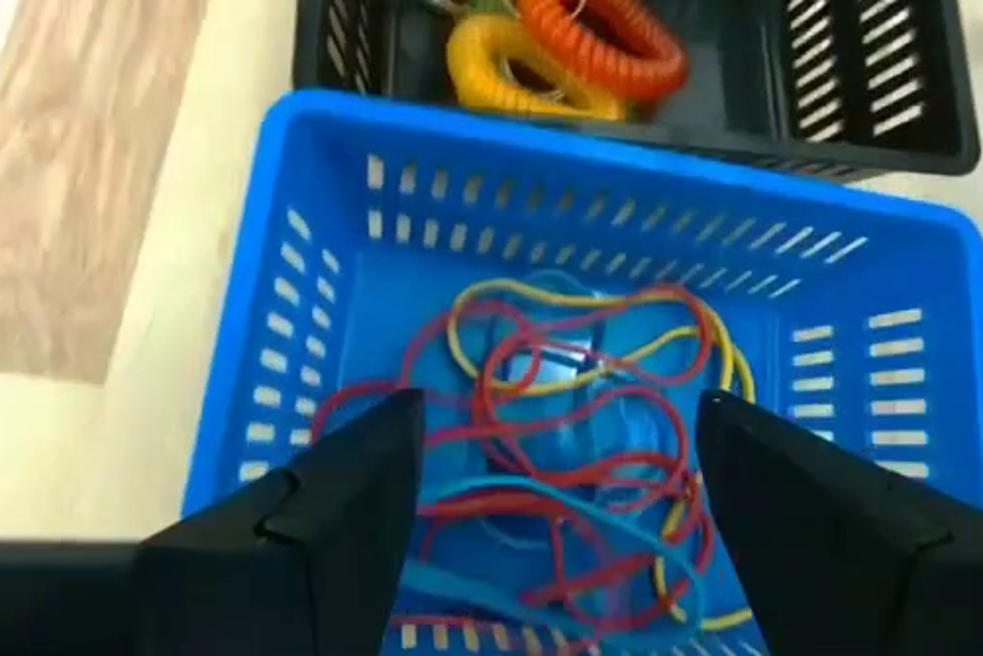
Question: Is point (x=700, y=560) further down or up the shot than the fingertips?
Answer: Down.

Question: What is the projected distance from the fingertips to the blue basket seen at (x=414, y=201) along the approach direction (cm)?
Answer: 4.9 cm.

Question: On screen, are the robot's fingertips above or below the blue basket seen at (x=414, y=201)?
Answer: Below.

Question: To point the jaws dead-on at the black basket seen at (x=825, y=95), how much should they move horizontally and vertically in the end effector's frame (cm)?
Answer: Right: 8.7 cm / up: 4.8 cm.

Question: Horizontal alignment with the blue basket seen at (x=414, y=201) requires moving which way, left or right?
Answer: Left.

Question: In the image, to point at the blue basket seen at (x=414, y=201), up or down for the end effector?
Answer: Up.

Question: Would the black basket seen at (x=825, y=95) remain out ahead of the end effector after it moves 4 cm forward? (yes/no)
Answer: Yes.

